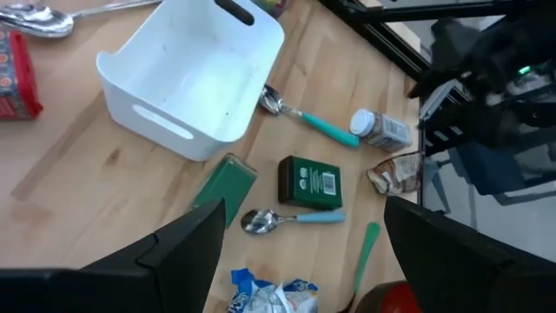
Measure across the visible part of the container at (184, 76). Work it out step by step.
Real span ≈ 14.4 cm
Edges: (133, 36), (257, 98)
Apparent span = √((257 - 133)² + (98 - 36)²) = 139 px
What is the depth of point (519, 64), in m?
0.306
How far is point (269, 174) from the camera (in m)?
0.367
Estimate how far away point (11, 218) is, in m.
0.227
